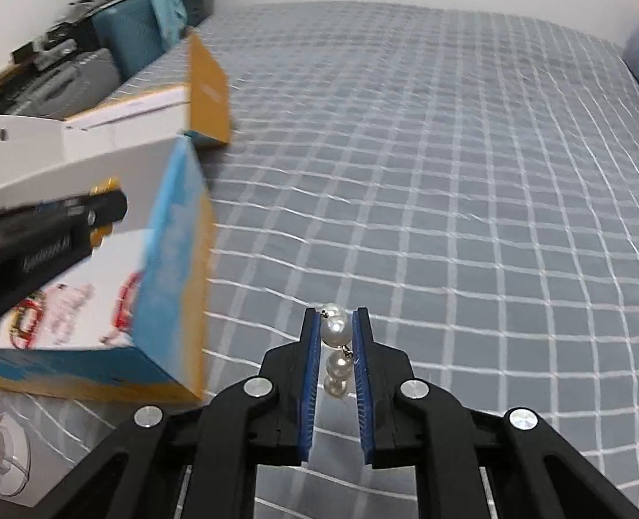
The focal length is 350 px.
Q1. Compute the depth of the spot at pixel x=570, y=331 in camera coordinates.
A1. It's roughly 26.0 centimeters from the lens.

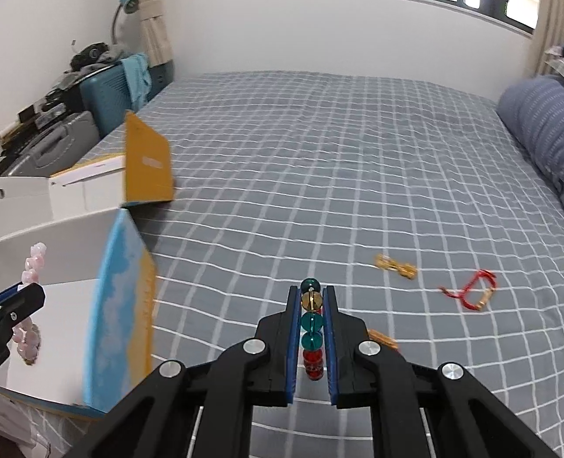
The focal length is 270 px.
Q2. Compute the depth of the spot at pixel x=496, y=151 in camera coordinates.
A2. It's roughly 59.3 centimeters from the lens.

